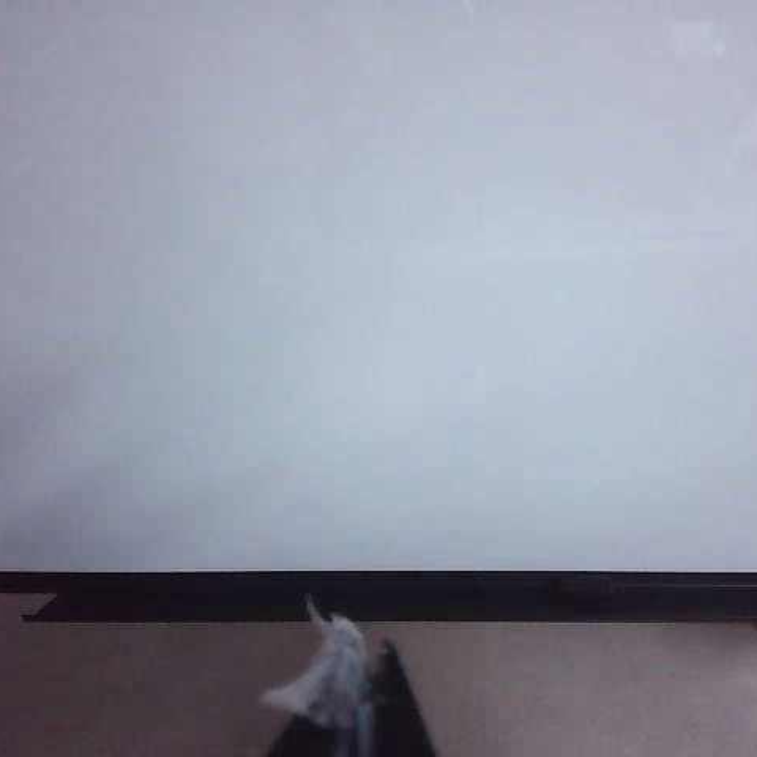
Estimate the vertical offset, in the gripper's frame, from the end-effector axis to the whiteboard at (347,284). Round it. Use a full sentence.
For the arm to point straight at the whiteboard at (347,284), its up/down shift in the end effector's frame is 7 cm down.
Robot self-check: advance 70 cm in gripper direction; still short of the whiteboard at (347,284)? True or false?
False
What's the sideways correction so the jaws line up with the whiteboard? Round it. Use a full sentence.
The horizontal offset in the image from the tool tip to the whiteboard is 4 cm to the left.
